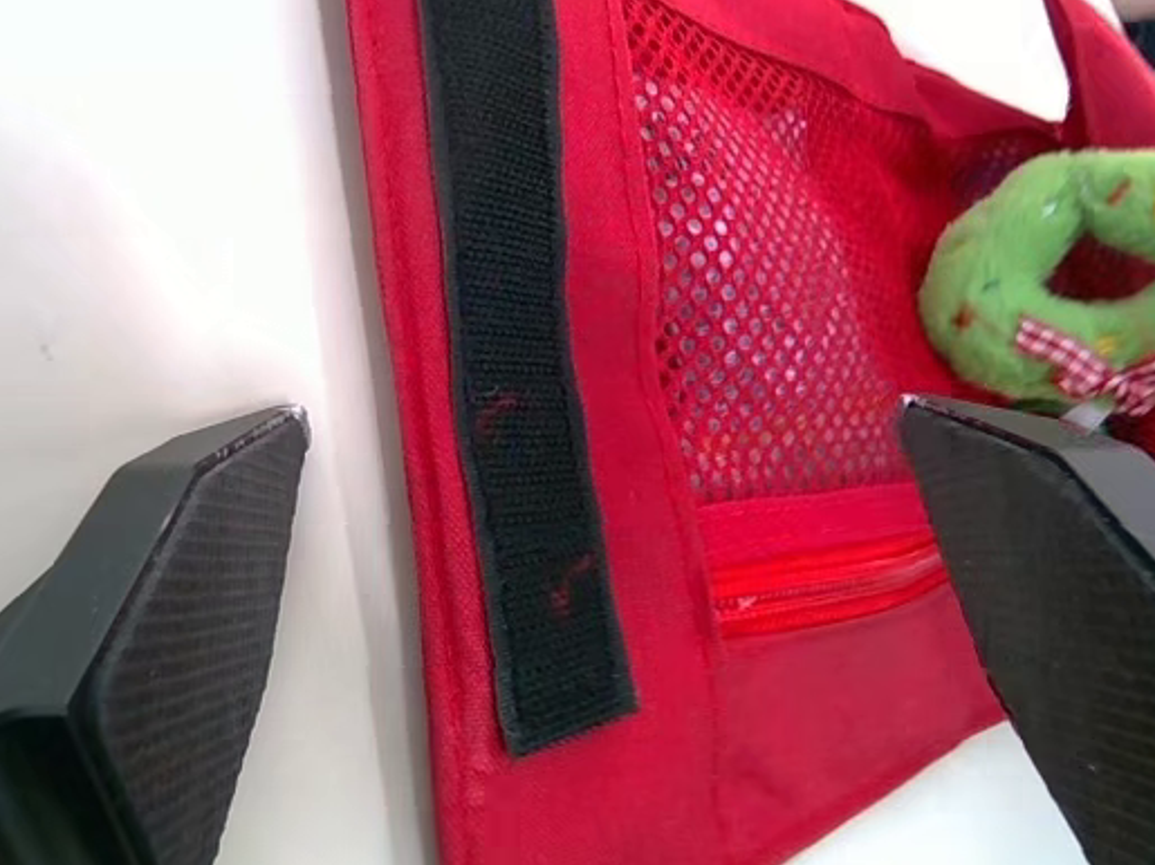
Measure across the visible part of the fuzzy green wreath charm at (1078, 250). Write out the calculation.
True size ~ 5.4 cm
Edges: (1078, 153), (1078, 402)
Size in pixels = 402 - 153 = 249 px
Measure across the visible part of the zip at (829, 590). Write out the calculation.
True size ~ 1.2 cm
Edges: (823, 551), (835, 622)
Size in pixels = sqrt((835 - 823)**2 + (622 - 551)**2) = 72 px
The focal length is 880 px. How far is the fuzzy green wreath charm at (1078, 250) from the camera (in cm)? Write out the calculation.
Distance = focal length * true size / size in pixels = 880 * 5.4 / 249 = 19.1 cm
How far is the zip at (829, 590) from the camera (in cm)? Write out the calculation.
Distance = focal length * true size / size in pixels = 880 * 1.2 / 72 = 14.7 cm
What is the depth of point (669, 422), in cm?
13.2
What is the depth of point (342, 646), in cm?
9.9
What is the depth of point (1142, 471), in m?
0.070
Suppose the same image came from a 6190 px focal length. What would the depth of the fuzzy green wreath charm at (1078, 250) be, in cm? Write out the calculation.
Distance = focal length * true size / size in pixels = 6190 * 5.4 / 249 = 134.2 cm
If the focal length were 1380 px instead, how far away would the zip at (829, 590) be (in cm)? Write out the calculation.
Distance = focal length * true size / size in pixels = 1380 * 1.2 / 72 = 23.0 cm
